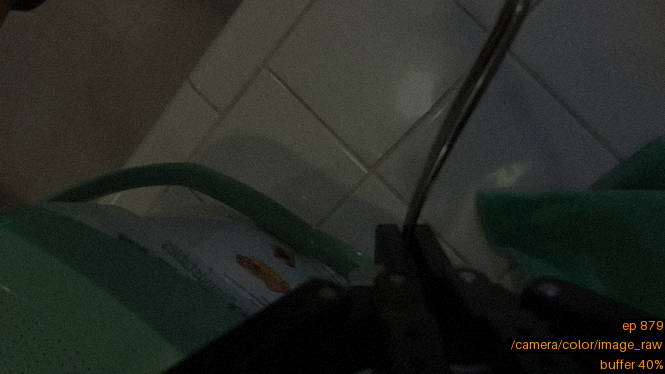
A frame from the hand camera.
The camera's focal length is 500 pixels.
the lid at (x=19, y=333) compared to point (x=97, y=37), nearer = the lid at (x=19, y=333)
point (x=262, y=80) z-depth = 35 cm
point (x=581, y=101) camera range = 31 cm
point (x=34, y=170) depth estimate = 163 cm
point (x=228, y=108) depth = 36 cm
